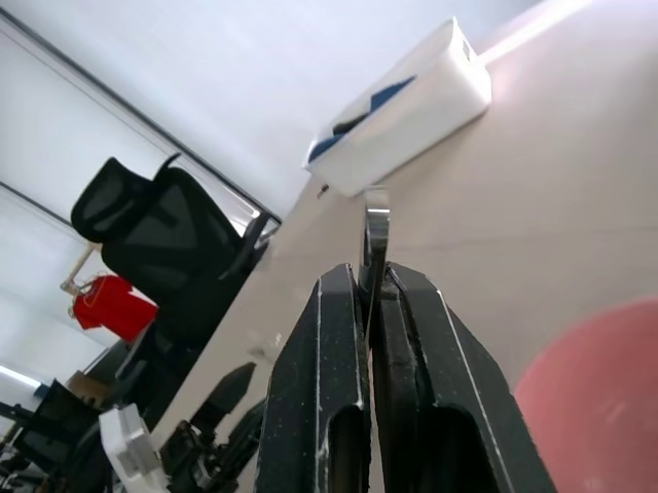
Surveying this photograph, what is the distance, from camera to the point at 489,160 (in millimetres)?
415

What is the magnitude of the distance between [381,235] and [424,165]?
47.6cm

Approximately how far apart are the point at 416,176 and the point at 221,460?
0.38m

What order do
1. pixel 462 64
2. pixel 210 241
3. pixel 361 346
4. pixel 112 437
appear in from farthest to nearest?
1. pixel 210 241
2. pixel 462 64
3. pixel 112 437
4. pixel 361 346

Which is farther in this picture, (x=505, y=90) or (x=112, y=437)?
(x=505, y=90)

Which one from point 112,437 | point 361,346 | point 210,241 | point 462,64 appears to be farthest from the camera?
point 210,241

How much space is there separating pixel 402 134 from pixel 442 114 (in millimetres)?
51

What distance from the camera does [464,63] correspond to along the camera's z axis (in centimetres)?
44.9

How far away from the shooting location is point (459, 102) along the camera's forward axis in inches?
18.20

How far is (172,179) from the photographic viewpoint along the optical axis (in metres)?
1.10

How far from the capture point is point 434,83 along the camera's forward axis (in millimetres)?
446

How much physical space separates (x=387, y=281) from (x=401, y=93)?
424 mm

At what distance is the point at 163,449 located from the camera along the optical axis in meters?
0.31

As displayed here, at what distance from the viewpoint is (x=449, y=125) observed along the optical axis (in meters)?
0.48

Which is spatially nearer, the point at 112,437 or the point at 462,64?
the point at 112,437

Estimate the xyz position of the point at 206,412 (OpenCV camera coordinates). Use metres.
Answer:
(-0.095, 0.134, 0.321)

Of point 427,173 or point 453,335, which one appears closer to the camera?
point 453,335

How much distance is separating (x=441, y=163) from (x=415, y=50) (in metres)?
0.17

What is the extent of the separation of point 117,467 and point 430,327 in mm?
296

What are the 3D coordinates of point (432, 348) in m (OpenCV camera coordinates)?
(0.017, 0.016, 0.063)

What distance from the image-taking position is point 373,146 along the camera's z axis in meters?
0.51

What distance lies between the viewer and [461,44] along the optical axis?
458mm

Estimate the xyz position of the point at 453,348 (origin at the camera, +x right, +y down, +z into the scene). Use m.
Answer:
(0.020, 0.017, 0.064)
